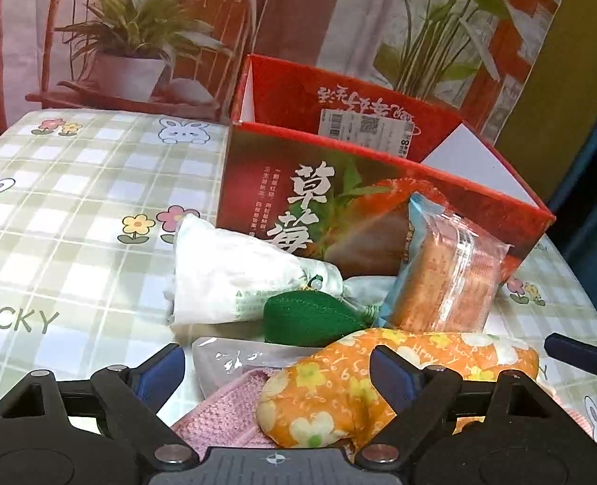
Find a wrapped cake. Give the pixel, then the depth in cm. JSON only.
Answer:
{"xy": [444, 278], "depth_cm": 24.6}

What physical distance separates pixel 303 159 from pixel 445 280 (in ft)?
0.454

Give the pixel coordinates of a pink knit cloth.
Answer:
[227,415]

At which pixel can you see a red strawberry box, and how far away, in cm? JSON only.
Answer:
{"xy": [331, 193], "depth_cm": 24.5}

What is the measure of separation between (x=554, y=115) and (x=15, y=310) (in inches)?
36.15

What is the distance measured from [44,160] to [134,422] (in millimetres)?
406

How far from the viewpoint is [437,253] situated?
9.59 inches

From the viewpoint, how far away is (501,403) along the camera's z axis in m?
0.070

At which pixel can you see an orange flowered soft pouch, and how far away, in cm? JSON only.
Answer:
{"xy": [337, 388], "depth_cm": 16.5}

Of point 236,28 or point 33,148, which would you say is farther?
point 236,28

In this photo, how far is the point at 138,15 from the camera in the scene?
1.559 feet

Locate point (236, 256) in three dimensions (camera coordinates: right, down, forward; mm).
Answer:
(-41, 9, 230)

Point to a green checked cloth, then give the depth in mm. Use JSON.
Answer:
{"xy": [48, 212], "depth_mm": 275}

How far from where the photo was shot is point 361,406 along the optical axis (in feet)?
0.525

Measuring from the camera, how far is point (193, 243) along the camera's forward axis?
21.6cm

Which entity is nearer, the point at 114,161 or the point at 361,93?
the point at 114,161

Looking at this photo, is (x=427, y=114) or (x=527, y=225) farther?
(x=427, y=114)

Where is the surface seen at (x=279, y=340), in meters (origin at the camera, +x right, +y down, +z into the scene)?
(-0.012, 0.061, 0.212)

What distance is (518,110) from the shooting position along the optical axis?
571mm

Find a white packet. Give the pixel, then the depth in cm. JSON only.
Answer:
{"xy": [236, 273], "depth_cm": 22.7}

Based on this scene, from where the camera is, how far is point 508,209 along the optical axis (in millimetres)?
261

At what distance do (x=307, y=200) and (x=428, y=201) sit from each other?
91mm

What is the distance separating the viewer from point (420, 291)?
24.2 centimetres
